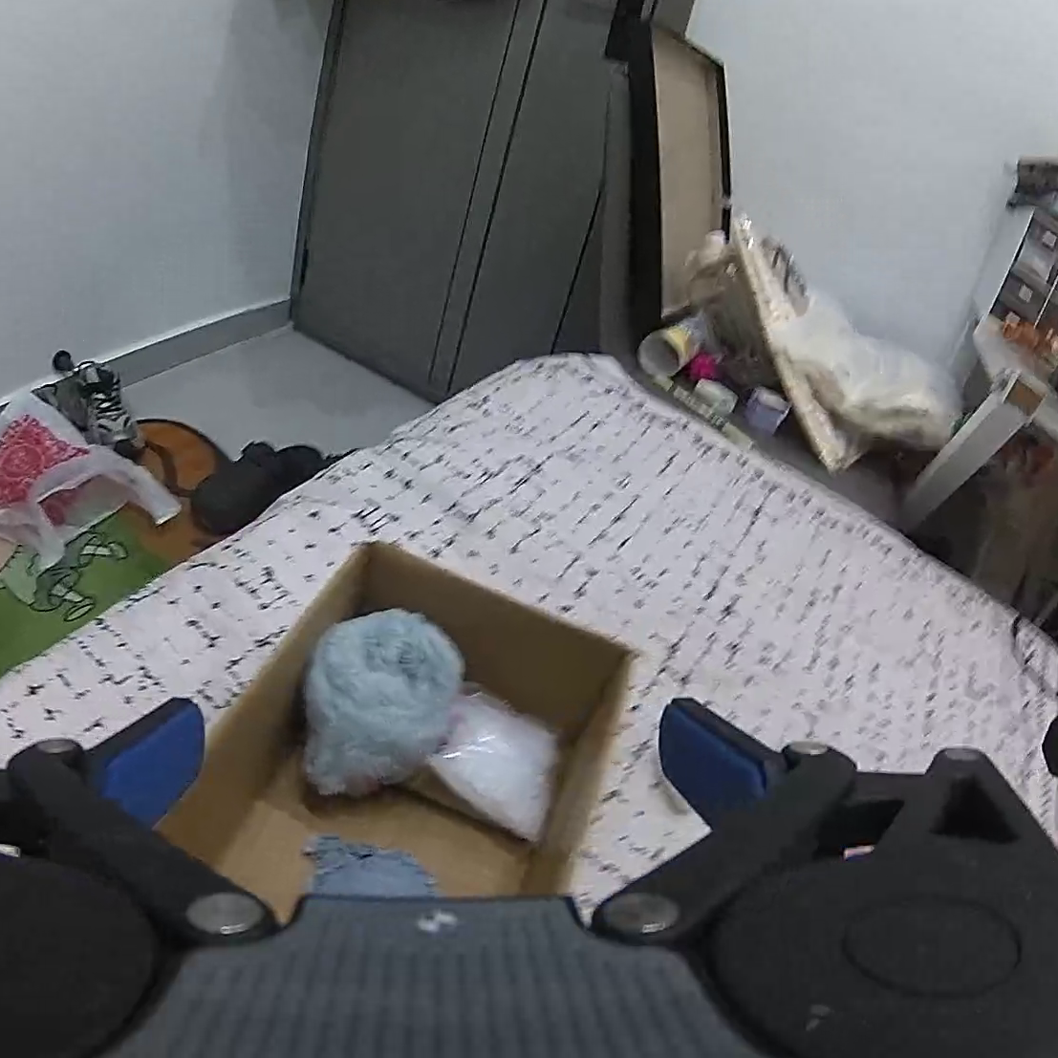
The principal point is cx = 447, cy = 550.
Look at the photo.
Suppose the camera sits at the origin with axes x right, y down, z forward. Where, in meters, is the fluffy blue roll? (-0.025, 0.069, 0.332)
